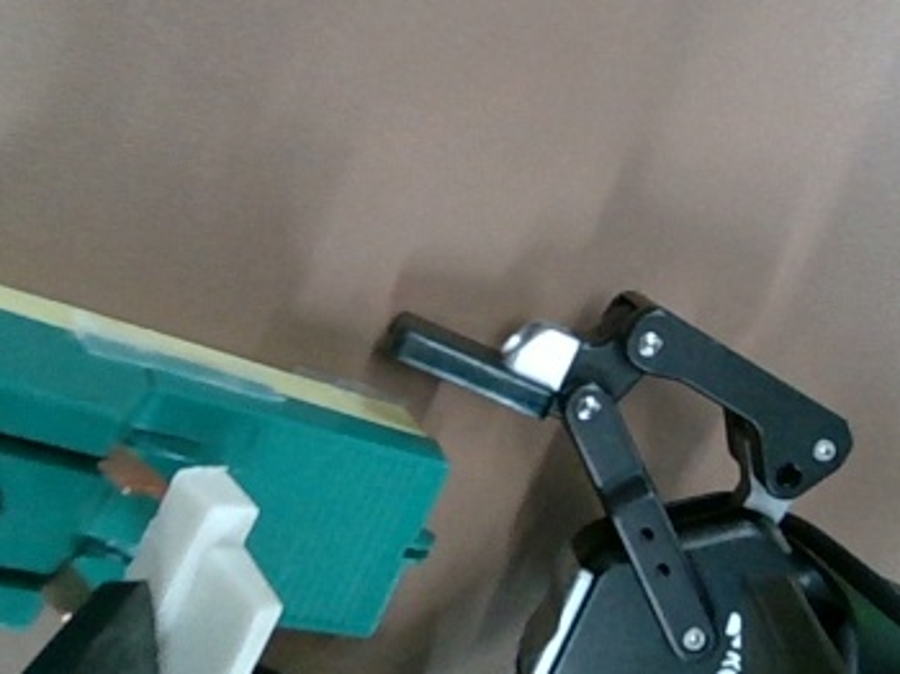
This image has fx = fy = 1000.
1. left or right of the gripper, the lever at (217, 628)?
left
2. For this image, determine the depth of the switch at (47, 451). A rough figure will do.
16 cm
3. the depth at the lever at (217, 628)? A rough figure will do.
14 cm
